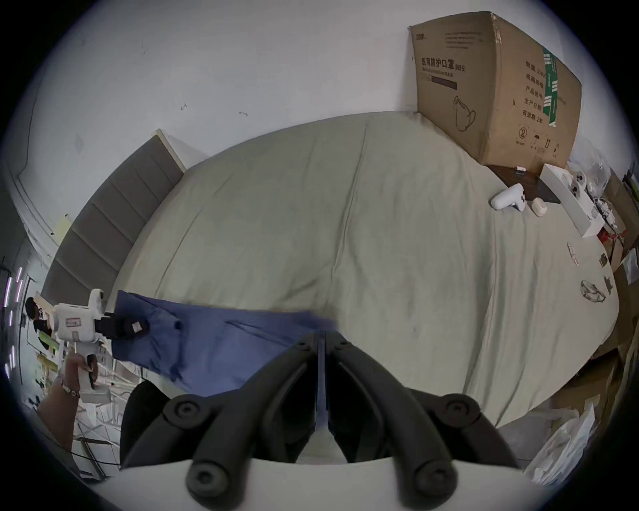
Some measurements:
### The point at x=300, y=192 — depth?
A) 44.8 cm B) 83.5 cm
A

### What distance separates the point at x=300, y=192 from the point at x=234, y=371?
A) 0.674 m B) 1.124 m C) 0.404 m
C

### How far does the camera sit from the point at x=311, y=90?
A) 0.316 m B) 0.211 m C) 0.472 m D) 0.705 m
D

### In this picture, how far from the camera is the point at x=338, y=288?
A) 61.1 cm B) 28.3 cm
B

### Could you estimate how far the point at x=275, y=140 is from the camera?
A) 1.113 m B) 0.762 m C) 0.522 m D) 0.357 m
B

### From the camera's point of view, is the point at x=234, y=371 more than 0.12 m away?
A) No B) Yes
B

